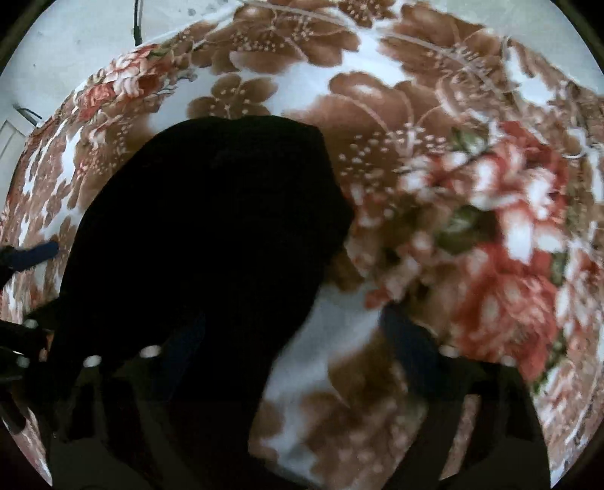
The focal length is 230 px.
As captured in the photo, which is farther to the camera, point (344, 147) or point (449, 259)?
point (344, 147)

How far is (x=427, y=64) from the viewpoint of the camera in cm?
16.4

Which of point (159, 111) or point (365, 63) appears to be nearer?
point (365, 63)

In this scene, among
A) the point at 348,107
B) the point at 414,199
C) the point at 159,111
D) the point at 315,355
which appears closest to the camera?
the point at 315,355

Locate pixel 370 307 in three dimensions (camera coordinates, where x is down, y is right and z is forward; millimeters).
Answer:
(37, 41, 131)

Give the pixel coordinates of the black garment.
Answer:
(211,241)

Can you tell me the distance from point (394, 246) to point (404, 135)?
0.097 meters

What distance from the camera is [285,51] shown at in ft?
0.591

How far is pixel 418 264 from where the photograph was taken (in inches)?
5.28

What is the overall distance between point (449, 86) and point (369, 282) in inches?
8.63

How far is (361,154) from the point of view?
0.164 m

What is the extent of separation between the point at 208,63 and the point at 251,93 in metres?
0.095

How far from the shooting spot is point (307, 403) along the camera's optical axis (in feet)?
0.380

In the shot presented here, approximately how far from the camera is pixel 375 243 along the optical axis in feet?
0.470

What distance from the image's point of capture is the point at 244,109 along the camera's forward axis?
0.182 m

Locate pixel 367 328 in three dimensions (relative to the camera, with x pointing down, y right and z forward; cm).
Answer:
(5.0, 3.9, 12.8)

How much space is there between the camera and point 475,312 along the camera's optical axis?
0.120 meters

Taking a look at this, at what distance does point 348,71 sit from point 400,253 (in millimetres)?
174
